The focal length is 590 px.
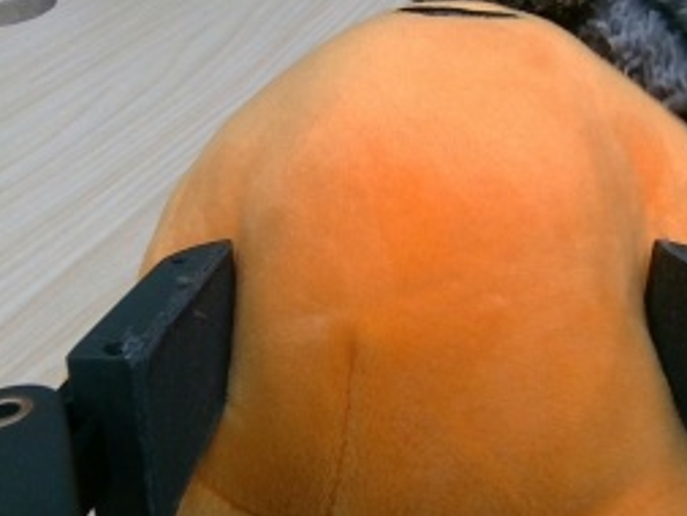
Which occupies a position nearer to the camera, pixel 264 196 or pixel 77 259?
pixel 264 196

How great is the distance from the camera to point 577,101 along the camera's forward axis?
84 mm

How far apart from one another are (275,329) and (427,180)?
29 millimetres

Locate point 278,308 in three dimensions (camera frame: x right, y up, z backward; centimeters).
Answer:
(-0.9, -0.7, -8.2)

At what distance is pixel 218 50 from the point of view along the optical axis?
32.1cm

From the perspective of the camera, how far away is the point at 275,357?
0.081 metres

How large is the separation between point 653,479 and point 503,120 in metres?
0.051

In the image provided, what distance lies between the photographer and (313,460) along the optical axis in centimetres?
7.9

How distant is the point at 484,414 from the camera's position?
72 mm

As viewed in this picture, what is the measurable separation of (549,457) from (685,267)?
0.032 metres

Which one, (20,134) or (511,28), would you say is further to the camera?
(20,134)

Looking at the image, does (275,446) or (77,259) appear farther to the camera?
(77,259)

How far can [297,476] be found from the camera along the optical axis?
0.081 m

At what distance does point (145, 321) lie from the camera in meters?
0.069

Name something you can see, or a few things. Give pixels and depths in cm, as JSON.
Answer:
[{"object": "round orange plush toy", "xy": [452, 251], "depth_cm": 7.5}, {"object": "cloth", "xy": [685, 36], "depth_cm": 11.9}]

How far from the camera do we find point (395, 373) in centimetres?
7.4

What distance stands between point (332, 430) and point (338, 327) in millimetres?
14

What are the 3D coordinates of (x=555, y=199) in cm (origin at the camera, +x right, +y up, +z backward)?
(2.8, 0.8, -7.6)
